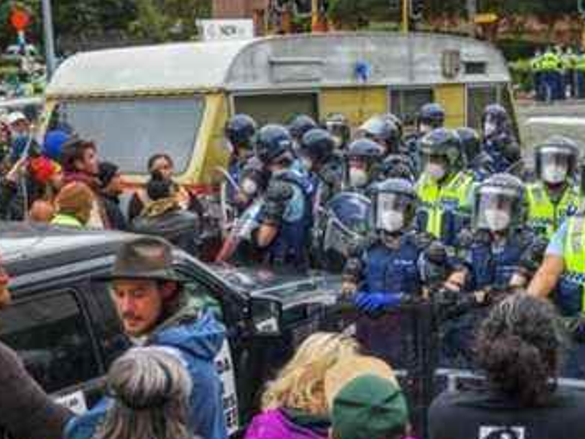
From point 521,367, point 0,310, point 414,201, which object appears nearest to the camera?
point 521,367

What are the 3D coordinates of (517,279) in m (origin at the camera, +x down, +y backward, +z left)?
(0.37, -7.41, -1.37)

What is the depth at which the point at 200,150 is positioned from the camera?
11.7 m

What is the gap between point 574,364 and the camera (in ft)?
21.4

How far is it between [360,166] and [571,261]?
3.17m

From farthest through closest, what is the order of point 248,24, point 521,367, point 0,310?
point 248,24 > point 0,310 > point 521,367

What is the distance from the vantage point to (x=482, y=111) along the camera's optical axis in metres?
16.2

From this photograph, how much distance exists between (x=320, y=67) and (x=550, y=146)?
17.5ft

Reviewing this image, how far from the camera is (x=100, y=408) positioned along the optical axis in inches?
154

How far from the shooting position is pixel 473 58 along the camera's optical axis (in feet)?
52.9

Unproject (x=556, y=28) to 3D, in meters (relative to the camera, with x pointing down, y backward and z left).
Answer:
(-10.62, -67.94, -14.69)

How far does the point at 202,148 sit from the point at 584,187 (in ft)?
16.7

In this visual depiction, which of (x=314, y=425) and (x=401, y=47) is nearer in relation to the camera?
(x=314, y=425)

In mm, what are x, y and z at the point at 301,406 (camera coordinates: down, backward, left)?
(618, -3999, -31)

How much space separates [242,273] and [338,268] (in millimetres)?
1515

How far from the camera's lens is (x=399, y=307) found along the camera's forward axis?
23.2 feet

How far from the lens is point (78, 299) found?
5427mm

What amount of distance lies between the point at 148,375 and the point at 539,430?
4.22 feet

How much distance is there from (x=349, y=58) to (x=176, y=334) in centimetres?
985

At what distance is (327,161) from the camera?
10829 millimetres

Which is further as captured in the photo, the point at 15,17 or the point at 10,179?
the point at 15,17

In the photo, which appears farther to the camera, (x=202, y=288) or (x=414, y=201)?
(x=414, y=201)

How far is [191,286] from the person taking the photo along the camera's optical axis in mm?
6373
